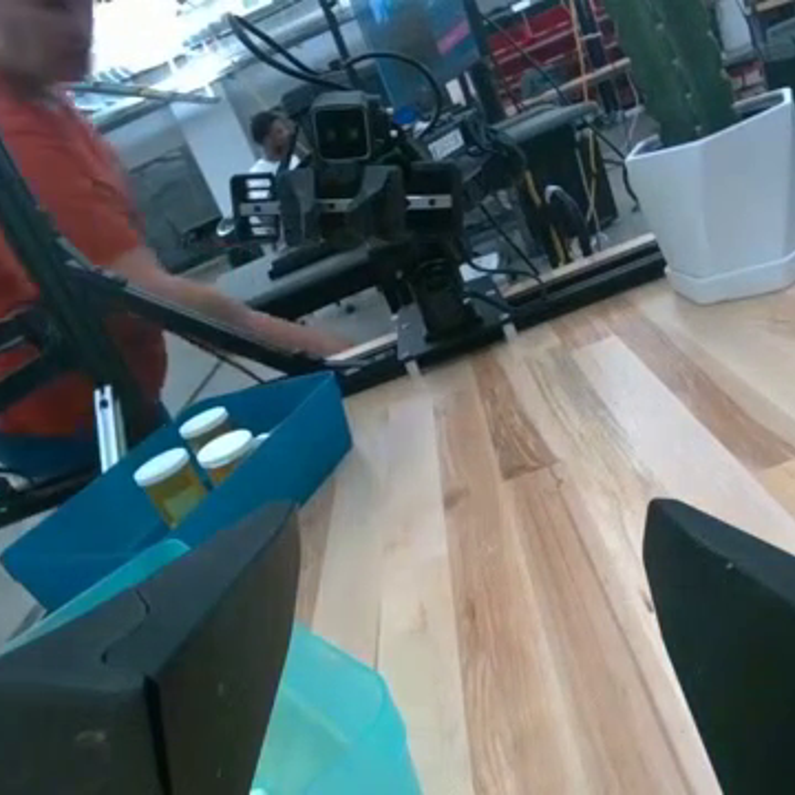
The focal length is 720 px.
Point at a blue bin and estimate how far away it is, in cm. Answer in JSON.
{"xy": [107, 526], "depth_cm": 61.8}
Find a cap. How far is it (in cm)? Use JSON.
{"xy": [164, 464], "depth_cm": 57.9}
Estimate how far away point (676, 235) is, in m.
0.624
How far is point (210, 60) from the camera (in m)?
4.326
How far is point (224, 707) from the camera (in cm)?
7.8
